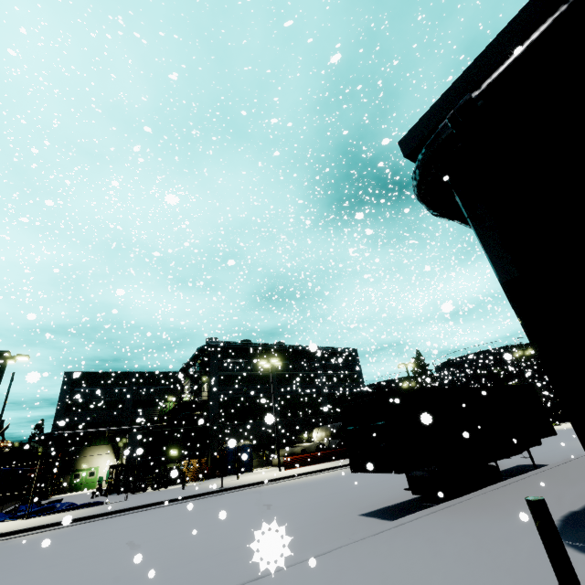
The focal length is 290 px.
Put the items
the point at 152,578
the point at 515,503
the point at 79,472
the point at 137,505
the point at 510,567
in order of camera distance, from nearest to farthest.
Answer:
the point at 510,567
the point at 152,578
the point at 515,503
the point at 137,505
the point at 79,472

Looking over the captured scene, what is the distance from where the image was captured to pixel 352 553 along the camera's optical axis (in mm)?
5984

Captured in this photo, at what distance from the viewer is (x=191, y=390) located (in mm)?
43156

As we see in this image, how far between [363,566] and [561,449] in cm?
2101

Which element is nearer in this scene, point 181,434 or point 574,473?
point 574,473

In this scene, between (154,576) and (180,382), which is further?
(180,382)

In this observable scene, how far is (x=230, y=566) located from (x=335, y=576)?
326 centimetres

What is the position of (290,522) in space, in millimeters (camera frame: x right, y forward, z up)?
(-79, 10055, -7902)

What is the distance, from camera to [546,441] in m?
23.5

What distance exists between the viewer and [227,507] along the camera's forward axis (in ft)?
46.5

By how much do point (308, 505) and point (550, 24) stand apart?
16.4m

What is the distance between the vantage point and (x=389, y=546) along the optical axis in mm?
6074

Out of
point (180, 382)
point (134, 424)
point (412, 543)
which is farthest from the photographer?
point (180, 382)

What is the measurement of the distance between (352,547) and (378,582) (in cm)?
177

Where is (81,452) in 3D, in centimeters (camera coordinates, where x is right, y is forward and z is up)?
(-2784, 3866, -2108)

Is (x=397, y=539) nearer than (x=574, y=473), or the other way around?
(x=397, y=539)

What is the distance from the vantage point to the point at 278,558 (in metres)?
1.26

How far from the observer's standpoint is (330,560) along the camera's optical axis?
5.77m

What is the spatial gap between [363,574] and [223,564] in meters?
3.98

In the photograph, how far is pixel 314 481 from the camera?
1908 cm

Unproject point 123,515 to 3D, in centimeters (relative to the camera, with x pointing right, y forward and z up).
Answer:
(-923, 1600, -1218)

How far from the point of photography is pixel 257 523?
10508 millimetres

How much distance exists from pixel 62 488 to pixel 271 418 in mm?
47620
